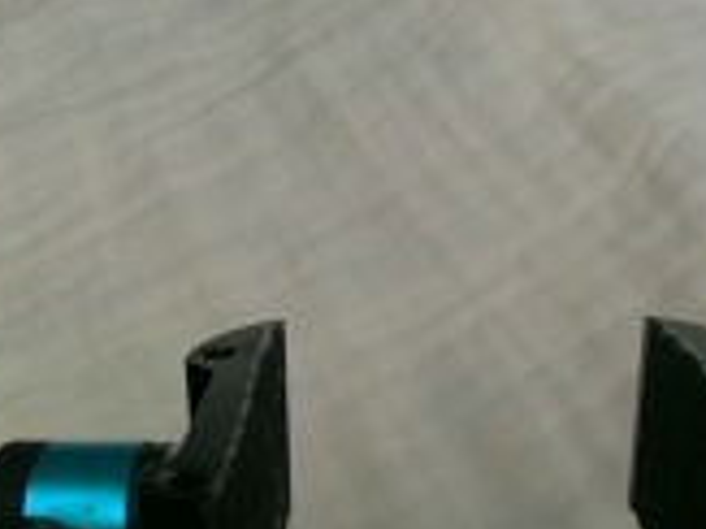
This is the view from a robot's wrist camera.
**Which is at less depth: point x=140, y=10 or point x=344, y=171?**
Closer: point x=344, y=171

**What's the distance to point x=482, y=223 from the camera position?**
I'd say 0.172 m.

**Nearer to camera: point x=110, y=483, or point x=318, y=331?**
Pretty sure it's point x=110, y=483.

